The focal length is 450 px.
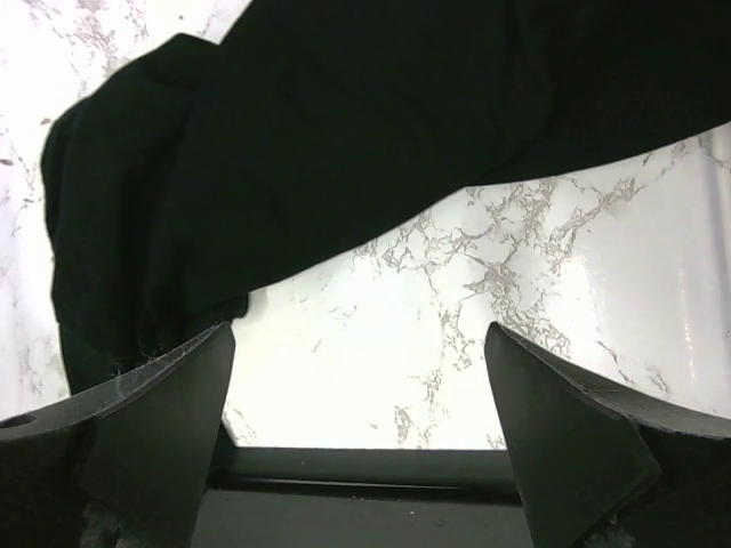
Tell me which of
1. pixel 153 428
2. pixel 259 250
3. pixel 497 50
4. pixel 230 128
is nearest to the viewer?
pixel 153 428

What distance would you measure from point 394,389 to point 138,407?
9.81 inches

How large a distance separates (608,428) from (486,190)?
237 mm

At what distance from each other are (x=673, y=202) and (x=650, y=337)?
0.266 feet

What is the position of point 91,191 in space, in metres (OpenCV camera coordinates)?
(-0.181, -0.056, 0.294)

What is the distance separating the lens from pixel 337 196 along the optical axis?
324mm

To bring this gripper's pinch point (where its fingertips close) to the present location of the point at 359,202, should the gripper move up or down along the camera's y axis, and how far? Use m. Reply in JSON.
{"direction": "up", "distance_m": 0.072}

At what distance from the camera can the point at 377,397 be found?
12.81 inches

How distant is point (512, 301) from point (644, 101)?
0.14 m

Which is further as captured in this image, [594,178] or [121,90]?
[121,90]

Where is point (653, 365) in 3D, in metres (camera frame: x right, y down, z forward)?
(0.176, 0.055, 0.267)

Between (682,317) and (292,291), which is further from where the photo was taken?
(292,291)

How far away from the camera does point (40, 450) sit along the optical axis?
0.06 m

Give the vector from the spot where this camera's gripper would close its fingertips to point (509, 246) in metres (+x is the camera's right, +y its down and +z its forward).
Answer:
(0.098, -0.040, 0.142)

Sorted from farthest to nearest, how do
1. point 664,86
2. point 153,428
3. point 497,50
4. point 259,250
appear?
point 259,250, point 497,50, point 664,86, point 153,428

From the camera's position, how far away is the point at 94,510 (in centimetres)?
7.3

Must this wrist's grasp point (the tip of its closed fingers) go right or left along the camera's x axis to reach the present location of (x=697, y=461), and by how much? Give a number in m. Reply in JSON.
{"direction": "right", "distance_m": 0.044}

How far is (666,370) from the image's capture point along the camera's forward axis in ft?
0.87

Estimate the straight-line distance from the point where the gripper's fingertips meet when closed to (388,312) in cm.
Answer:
17.2

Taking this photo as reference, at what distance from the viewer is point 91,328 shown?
323 mm

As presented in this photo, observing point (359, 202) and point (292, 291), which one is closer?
point (359, 202)

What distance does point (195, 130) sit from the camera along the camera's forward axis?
300 mm

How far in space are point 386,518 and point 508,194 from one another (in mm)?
246

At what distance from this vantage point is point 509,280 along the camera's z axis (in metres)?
0.29

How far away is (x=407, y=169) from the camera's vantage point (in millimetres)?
307

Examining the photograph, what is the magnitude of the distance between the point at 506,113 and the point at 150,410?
0.27m

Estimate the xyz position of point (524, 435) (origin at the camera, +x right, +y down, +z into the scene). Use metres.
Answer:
(0.042, 0.041, 0.115)
